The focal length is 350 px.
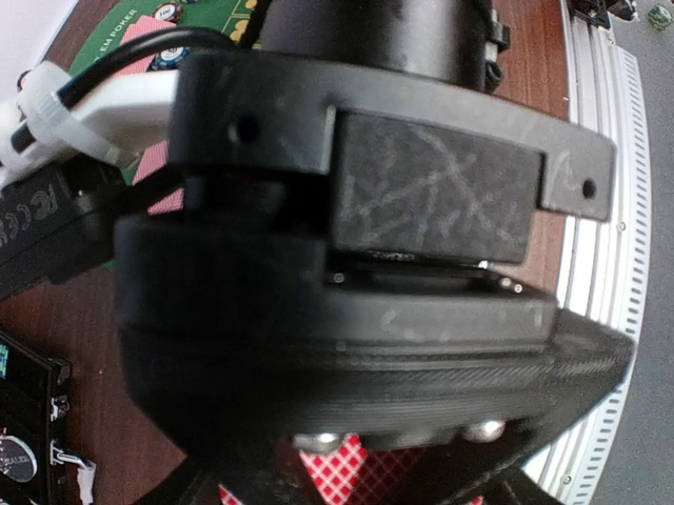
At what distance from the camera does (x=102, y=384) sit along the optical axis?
28.2cm

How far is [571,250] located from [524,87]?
0.181m

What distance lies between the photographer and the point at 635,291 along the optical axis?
294 millimetres

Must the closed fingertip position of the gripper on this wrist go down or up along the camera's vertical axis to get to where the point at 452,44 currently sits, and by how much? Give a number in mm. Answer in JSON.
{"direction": "up", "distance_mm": 93}

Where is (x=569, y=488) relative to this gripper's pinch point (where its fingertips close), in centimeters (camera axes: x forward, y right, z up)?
(17.9, 23.6, -18.7)

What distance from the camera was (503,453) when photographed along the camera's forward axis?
0.192 ft

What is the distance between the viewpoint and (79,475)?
0.254 meters

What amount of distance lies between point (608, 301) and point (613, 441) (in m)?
0.158

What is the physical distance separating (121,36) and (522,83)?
1.584 feet

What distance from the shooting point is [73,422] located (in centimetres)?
27.6

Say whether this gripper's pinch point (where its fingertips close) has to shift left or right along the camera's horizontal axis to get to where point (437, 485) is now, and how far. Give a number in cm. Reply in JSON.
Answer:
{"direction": "right", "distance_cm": 1.9}

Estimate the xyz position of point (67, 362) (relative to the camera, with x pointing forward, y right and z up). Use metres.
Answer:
(0.281, -0.290, -0.103)

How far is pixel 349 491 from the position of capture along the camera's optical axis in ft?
0.230

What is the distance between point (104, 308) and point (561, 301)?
0.442 metres

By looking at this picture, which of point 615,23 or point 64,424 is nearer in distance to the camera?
point 64,424

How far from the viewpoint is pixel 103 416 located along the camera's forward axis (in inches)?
10.97

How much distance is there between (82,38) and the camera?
1.062ft

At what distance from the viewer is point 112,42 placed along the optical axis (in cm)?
31.9

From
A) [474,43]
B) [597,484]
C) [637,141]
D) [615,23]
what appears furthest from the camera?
[615,23]

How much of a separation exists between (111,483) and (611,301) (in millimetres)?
560

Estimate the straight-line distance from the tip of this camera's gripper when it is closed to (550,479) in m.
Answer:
0.323

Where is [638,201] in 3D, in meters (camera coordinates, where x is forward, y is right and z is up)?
(0.305, 0.334, 0.070)

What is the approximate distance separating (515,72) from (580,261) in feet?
0.705

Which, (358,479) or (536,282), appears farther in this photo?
(536,282)

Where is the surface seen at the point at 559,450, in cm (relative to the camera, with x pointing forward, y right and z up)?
(27.8, 21.5, -18.9)

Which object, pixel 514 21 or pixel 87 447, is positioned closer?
pixel 87 447

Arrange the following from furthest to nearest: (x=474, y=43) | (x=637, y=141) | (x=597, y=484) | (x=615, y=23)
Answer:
(x=615, y=23), (x=637, y=141), (x=597, y=484), (x=474, y=43)
